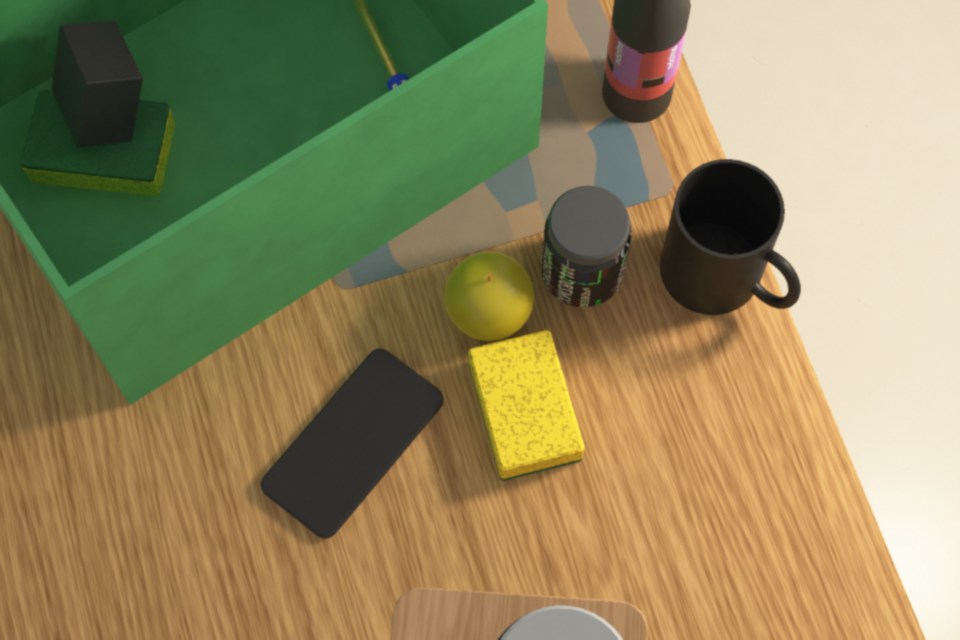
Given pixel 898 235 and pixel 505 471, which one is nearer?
pixel 505 471

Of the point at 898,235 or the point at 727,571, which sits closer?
the point at 727,571

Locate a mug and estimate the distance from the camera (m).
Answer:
(728, 225), 1.360 m

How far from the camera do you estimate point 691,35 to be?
2182 millimetres

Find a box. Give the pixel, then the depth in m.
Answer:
[96, 83], 1.287 m

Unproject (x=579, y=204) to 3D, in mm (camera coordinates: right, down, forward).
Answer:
(76, -89, 1267)

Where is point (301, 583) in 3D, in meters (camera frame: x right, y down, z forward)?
(-0.136, 0.201, 1.258)

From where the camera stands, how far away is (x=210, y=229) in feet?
3.778

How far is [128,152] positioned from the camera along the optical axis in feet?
4.436

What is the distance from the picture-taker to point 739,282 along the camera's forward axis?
128.0cm

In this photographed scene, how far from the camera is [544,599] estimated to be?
953 millimetres

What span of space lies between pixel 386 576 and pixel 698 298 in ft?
1.079

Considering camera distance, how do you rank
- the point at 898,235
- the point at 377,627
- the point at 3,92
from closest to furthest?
1. the point at 377,627
2. the point at 3,92
3. the point at 898,235

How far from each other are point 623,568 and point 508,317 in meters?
0.212

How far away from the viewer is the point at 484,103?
1.259 metres

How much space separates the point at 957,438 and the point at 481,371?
2.951 feet

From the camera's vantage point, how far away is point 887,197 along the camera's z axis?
82.42 inches

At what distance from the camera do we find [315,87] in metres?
1.412

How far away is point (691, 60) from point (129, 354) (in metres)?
1.139
